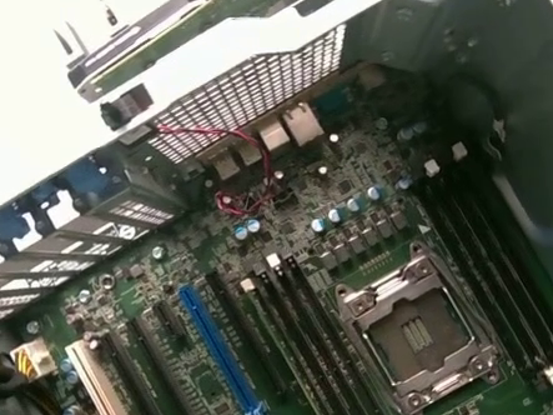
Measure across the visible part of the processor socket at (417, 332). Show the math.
Physical size: about 8.3 cm
Endpoints: (386, 277), (450, 391)
Size in the image = sqrt((450 - 386)^2 + (391 - 277)^2) = 131 px
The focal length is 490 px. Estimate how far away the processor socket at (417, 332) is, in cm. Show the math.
Distance = focal length * physical size / size in the image = 490 * 8.3 / 131 = 31.0 cm
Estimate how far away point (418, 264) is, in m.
0.314
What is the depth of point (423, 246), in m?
0.320
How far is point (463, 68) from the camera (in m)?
0.274
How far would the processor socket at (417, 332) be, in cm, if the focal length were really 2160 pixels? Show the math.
Distance = focal length * physical size / size in the image = 2160 * 8.3 / 131 = 136.9 cm
